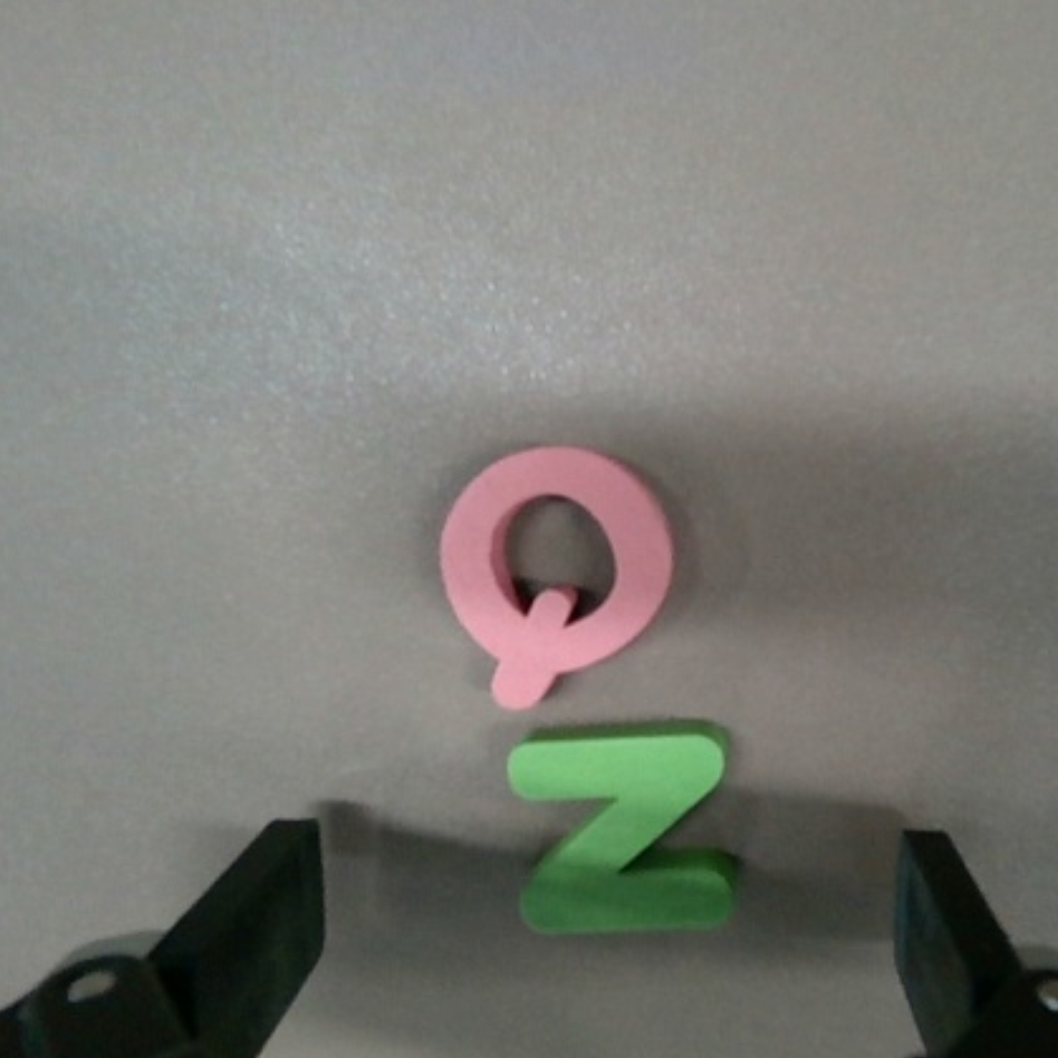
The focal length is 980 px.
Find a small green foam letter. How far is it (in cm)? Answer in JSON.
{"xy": [604, 879], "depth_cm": 14.5}
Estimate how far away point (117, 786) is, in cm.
15.4
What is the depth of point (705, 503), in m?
0.146
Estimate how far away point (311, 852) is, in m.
0.147
